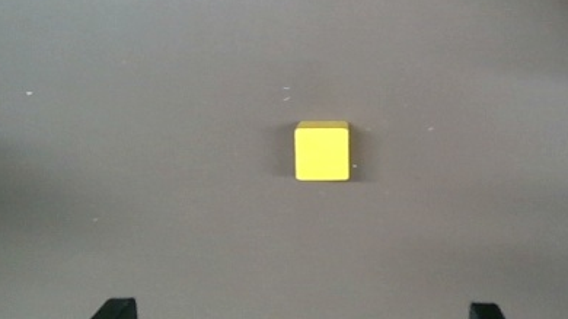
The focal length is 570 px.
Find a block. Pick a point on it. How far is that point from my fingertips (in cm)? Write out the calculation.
Where the fingertips would meet: pixel (308, 316), depth ≈ 16.4 cm
Block: pixel (324, 152), depth ≈ 53.0 cm
Ahead = object depth - fingertip depth = 53.0 - 16.4 = 36.6 cm
Right of the fingertips ≈ -1.0 cm
Down from the fingertips ≈ -2.2 cm
Distance = √(ahead² + right² + down²) = √(36.6² + (-1.0)² + (-2.2)²) = 36.7 cm
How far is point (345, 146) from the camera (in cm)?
53.0
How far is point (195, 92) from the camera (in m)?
0.573
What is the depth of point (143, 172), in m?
0.585
